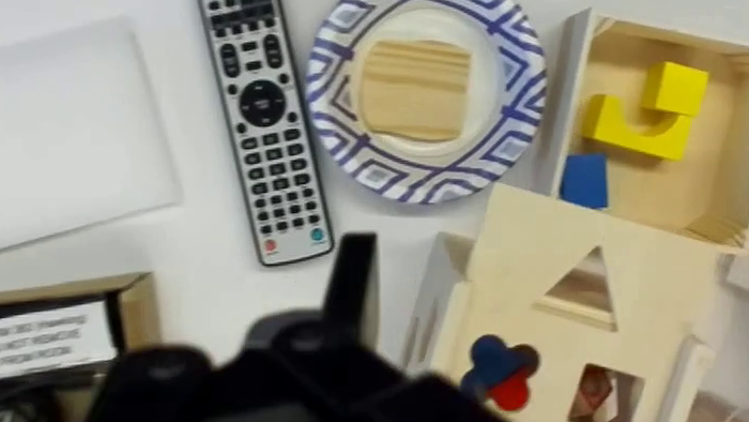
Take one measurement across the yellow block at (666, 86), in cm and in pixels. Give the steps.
Real size ≈ 3.8 cm
Opposite edges: (645, 81), (703, 96)
Apparent size = √((703 − 645)² + (96 − 81)²) = 60 px
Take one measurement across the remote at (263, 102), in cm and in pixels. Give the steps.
Real size ≈ 4.9 cm
Opposite edges: (225, 112), (301, 94)
Apparent size = √((301 − 225)² + (112 − 94)²) = 78 px
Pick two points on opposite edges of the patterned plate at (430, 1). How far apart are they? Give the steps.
Real size ≈ 14.8 cm
Opposite edges: (339, 164), (514, 1)
Apparent size = √((514 − 339)² + (164 − 1)²) = 239 px
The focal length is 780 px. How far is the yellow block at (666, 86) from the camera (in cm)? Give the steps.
Depth = focal length × real size ÷ apparent size = 780 × 3.8 ÷ 60 = 49.4 cm
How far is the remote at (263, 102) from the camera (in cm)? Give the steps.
Depth = focal length × real size ÷ apparent size = 780 × 4.9 ÷ 78 = 49.0 cm
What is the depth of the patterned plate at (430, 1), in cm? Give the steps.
Depth = focal length × real size ÷ apparent size = 780 × 14.8 ÷ 239 = 48.3 cm
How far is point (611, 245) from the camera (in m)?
0.412
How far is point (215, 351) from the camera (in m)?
0.530
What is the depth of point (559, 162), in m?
0.473
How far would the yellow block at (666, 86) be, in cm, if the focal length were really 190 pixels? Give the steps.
Depth = focal length × real size ÷ apparent size = 190 × 3.8 ÷ 60 = 12.0 cm
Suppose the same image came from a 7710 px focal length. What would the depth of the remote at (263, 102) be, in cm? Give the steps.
Depth = focal length × real size ÷ apparent size = 7710 × 4.9 ÷ 78 = 484.3 cm
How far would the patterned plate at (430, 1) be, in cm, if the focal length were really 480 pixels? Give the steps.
Depth = focal length × real size ÷ apparent size = 480 × 14.8 ÷ 239 = 29.7 cm
